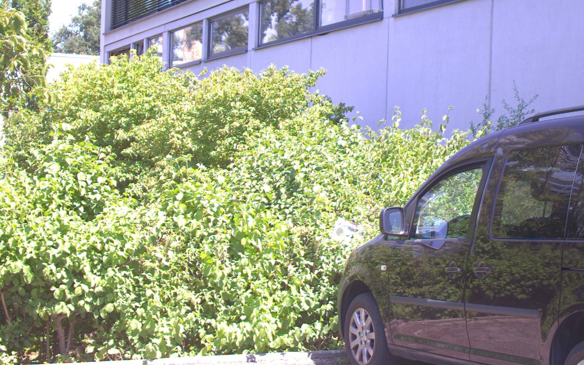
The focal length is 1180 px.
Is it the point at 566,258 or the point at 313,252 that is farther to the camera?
the point at 313,252

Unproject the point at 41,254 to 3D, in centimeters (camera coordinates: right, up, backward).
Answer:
(-178, -50, -835)

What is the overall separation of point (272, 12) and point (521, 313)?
56.7 ft

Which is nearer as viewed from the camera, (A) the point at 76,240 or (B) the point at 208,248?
(A) the point at 76,240

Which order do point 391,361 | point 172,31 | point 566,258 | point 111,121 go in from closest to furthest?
point 566,258
point 391,361
point 111,121
point 172,31

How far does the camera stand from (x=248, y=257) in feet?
31.1

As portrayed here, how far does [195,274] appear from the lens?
30.4ft

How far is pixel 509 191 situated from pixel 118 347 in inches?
135

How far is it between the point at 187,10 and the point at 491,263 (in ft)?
70.8

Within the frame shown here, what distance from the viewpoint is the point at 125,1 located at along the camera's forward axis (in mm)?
33985

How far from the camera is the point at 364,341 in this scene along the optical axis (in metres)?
8.70

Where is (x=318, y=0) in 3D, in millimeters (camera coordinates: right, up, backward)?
(537, 3642, -23717)

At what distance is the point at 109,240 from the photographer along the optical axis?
8747 mm

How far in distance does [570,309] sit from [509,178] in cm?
111

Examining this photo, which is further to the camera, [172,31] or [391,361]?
[172,31]

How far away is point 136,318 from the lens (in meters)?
8.88

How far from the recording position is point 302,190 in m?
12.4

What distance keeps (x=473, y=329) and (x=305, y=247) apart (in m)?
2.78

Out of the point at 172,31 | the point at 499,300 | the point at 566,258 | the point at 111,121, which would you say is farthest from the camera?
the point at 172,31

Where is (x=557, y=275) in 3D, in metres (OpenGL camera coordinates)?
(1.47, -0.51, -6.54)

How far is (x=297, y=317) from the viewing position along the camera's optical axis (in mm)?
9306

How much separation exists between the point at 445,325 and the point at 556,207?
1.34 m

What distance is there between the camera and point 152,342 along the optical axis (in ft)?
29.4
